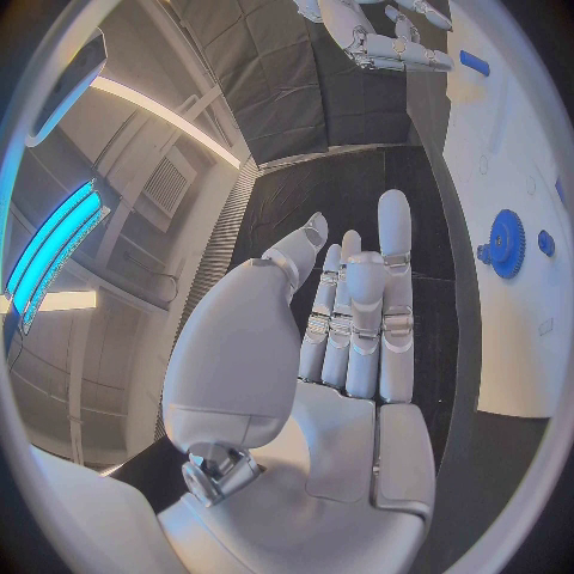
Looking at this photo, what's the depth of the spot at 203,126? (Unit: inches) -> 69.2
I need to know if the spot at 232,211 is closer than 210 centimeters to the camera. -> Yes
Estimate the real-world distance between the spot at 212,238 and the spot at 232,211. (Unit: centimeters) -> 27.7
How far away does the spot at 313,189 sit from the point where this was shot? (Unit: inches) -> 40.8
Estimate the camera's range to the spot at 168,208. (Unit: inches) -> 52.7
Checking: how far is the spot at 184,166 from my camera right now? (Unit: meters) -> 1.434
